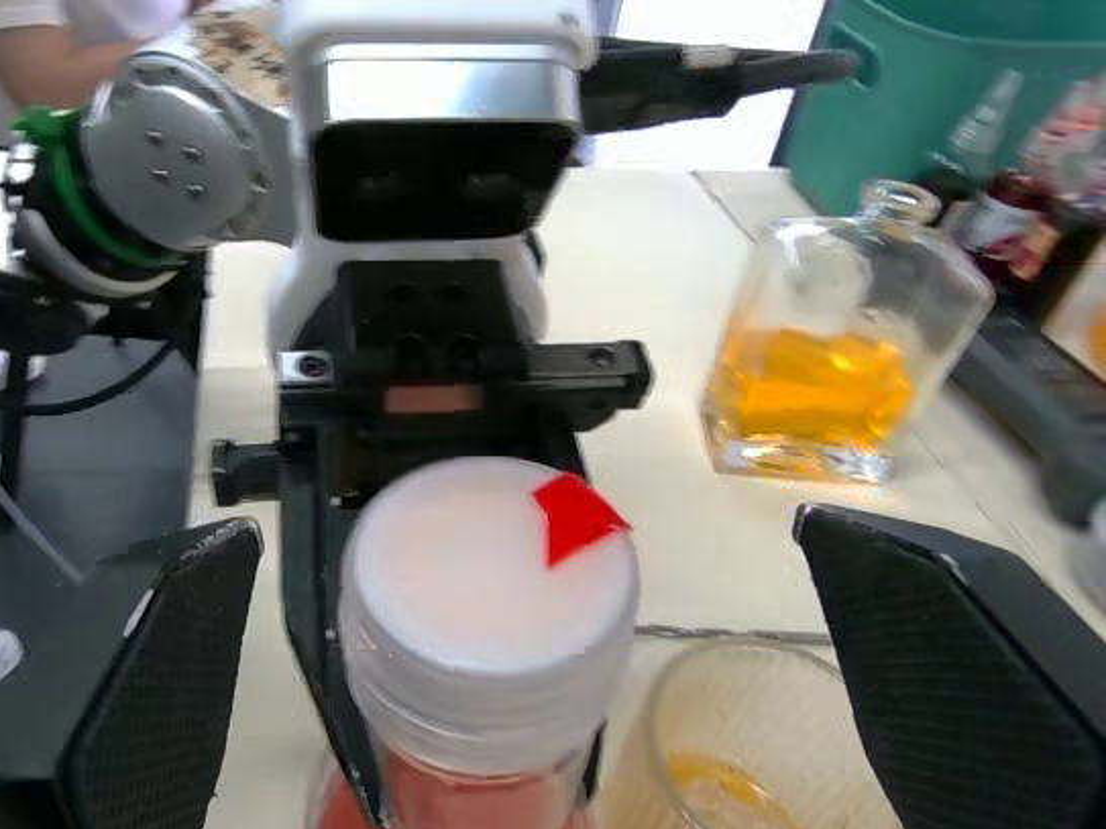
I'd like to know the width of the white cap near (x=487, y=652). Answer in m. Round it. ~0.03 m.
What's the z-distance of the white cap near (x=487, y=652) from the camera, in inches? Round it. ~3 in.
